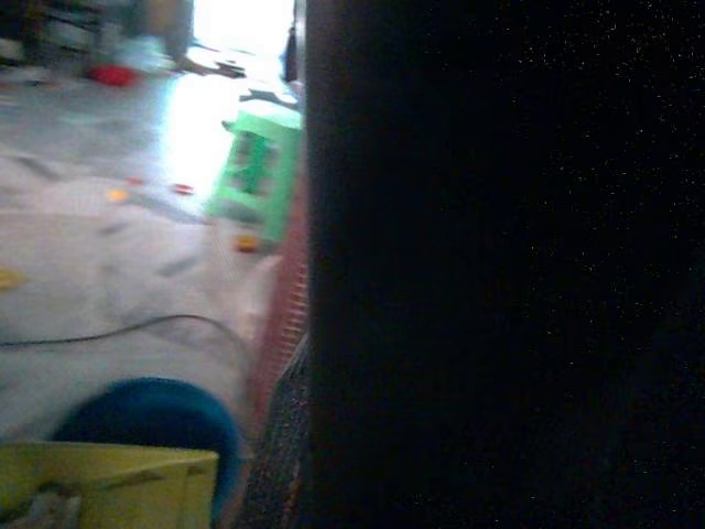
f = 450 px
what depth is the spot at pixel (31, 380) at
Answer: The camera is 940 millimeters from the spot at pixel (31, 380).
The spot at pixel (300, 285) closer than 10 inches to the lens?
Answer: no
